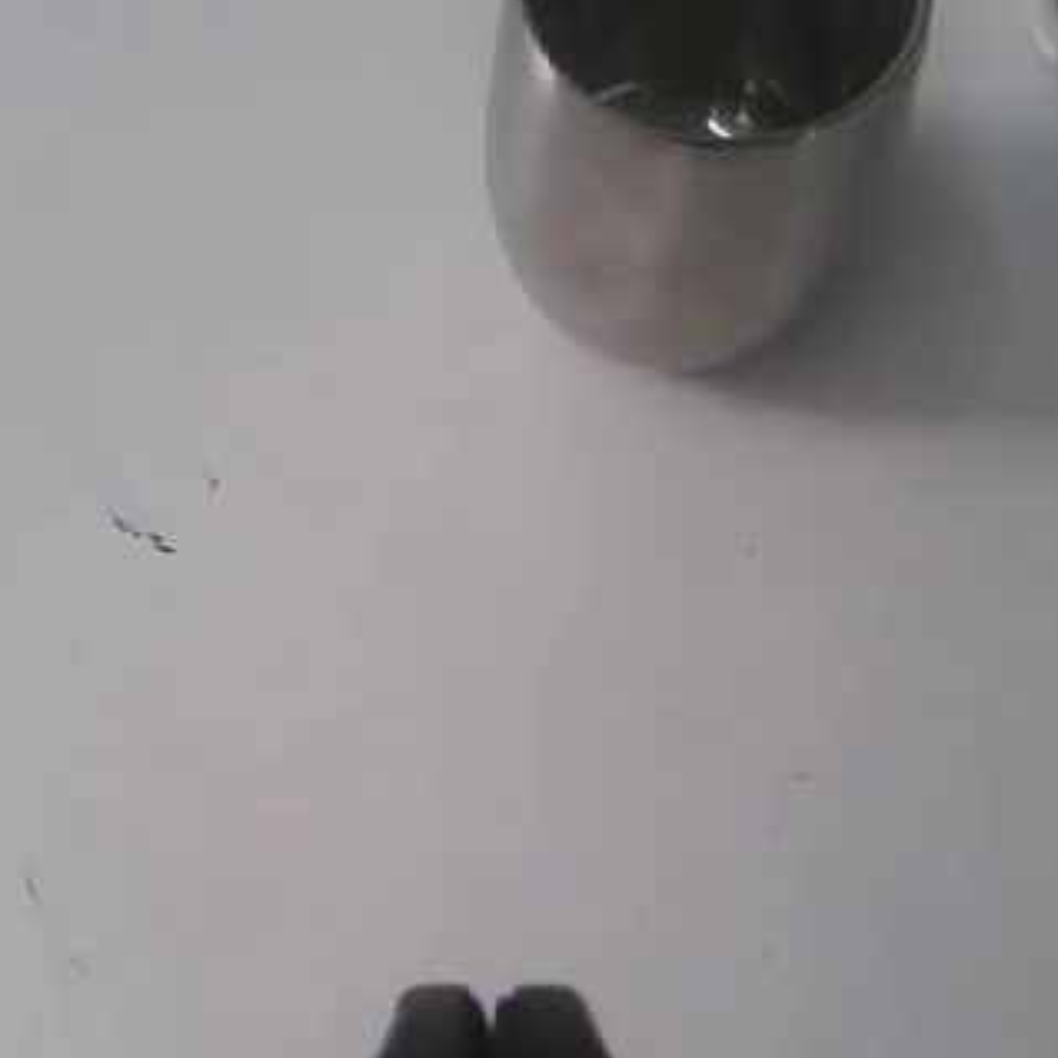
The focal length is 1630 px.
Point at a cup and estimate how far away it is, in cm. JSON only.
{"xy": [703, 104], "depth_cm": 32.5}
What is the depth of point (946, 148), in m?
0.354
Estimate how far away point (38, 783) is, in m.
0.295
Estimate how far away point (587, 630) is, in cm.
30.9
